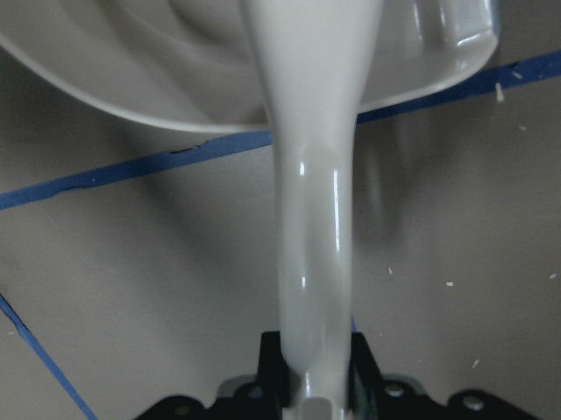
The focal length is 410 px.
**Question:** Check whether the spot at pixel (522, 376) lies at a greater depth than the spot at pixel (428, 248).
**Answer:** yes

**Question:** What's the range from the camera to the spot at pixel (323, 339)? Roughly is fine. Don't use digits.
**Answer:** thirteen centimetres

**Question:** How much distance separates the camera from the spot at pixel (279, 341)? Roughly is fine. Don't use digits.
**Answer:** fifteen centimetres

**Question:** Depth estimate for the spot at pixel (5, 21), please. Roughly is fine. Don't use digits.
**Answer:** thirteen centimetres

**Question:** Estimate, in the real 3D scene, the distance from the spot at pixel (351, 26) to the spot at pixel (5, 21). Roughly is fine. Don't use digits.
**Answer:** eleven centimetres

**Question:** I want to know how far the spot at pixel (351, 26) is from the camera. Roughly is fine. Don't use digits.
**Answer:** eleven centimetres

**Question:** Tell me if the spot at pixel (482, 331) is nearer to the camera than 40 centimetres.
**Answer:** yes

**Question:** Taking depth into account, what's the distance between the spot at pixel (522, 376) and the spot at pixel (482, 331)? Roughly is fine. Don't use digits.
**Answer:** five centimetres

